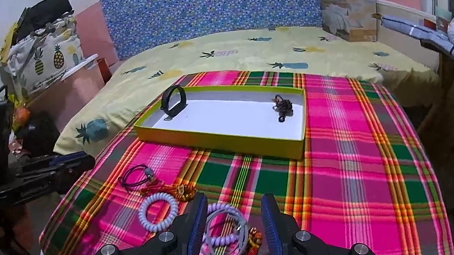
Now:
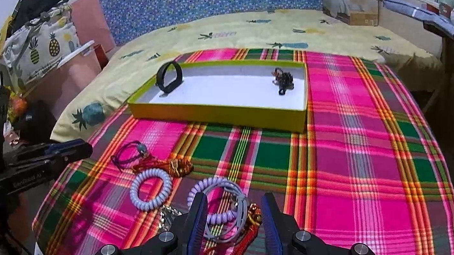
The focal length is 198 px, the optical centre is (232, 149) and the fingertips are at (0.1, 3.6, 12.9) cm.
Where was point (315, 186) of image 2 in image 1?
[311, 212]
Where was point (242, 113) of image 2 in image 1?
[244, 142]
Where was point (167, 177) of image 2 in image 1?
[174, 202]
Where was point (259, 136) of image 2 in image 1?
[259, 163]
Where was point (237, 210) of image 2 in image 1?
[239, 233]
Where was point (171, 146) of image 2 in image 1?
[176, 171]
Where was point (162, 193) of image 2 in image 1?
[169, 216]
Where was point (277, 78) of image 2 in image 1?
[277, 105]
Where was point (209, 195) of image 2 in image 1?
[213, 219]
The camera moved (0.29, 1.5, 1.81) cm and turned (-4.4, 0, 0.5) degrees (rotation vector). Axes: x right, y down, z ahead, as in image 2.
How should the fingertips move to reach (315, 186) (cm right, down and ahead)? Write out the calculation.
In image 1: (311, 212)
Lens distortion: too large to triangulate
Depth by eye ≈ 18.2 cm
Right of the camera ≈ 8.3 cm
Down from the camera ≈ 3.7 cm
From the fingertips = (right, down, depth) − fingertips = (8.3, 3.7, 18.2) − (0.1, 3.6, 12.9) = (8.2, 0.1, 5.3) cm
Would the fingertips close on that exact spot? no
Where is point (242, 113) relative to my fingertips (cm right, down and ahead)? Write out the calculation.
In image 1: (244, 142)
Lens distortion: small
Corrected for the turn = (244, 142) rotated by (4.4, 0, -0.5) degrees = (244, 127)
Parallax in y = 127 − 113 = 14 px
Pixels from centre = 127 − 149 = -22 px
Depth = (focal length × move down − pixels from centre × move ahead) / parallax = (198 × 1.5 − (-22) × 1.81) / 14 = (297 − (-39.82)) / 14 = 336.82 / 14 = 24.1 cm
Right of the camera = (x − centre x) × depth / focal length = (242 − 232) × 24.1 / 198 = 1.2 cm
Down from the camera = (y − centre y) × depth / focal length = (113 − 149) × 24.1 / 198 = -4.4 cm
From the fingertips = (right, down, depth) − fingertips = (1.2, -4.4, 24.1) − (0.1, 3.6, 12.9) = (1.1, -8.0, 11.2) cm
Would the fingertips close on that exact spot? no
